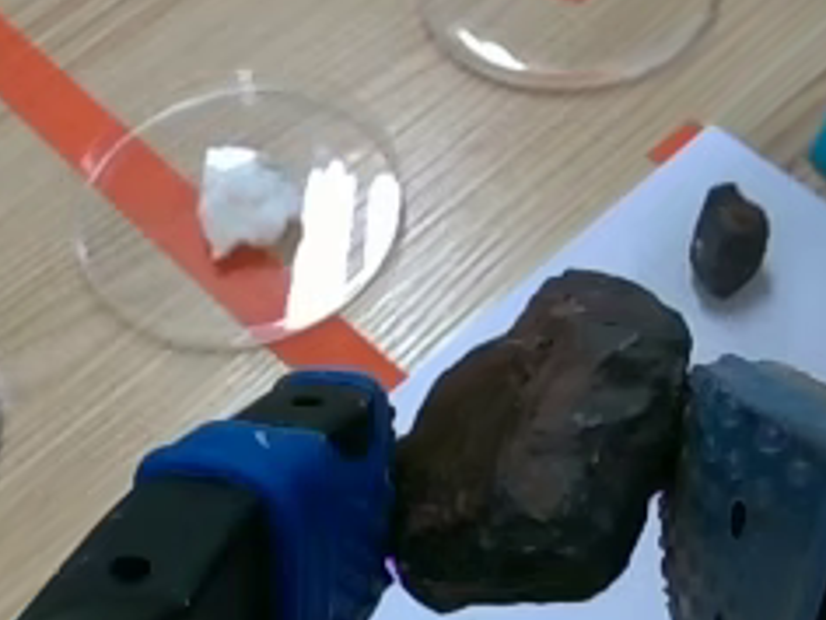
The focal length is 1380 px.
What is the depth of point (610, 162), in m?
0.376
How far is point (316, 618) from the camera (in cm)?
12.3
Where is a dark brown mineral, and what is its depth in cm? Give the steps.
Pixel: (733, 229)
Endpoints: (712, 295), (745, 196)
Span in pixels = √((745 - 712)² + (295 - 196)²) = 104 px
True span ≈ 2.6 cm
Distance = focal length · true span / span in pixels = 1380 · 2.6 / 104 = 34.5 cm
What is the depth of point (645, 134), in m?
0.380
